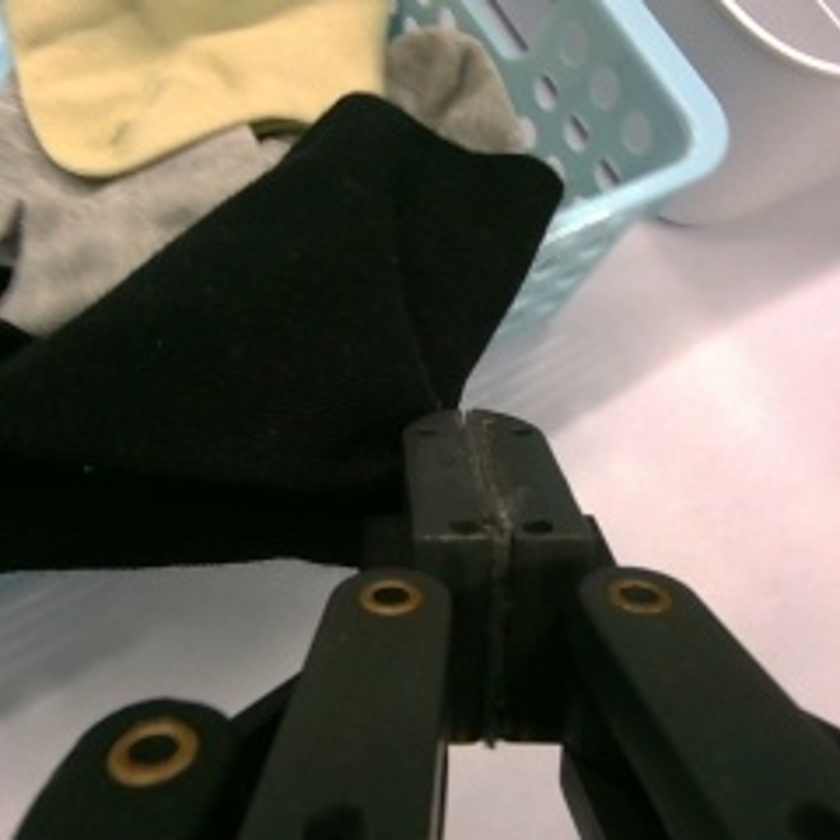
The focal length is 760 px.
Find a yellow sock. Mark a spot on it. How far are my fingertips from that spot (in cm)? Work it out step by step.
Where the fingertips would meet: pixel (470, 471), depth ≈ 11.4 cm
Yellow sock: pixel (145, 71), depth ≈ 21.3 cm
Forward = object depth - fingertip depth = 21.3 - 11.4 = 9.9 cm
Right of the fingertips ≈ -8.3 cm
Down from the fingertips ≈ -10.6 cm
Distance = √(forward² + right² + down²) = √(9.9² + (-8.3)² + (-10.6)²) = 16.7 cm
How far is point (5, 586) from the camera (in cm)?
18.6
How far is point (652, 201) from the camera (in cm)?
16.2
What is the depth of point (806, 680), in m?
0.214
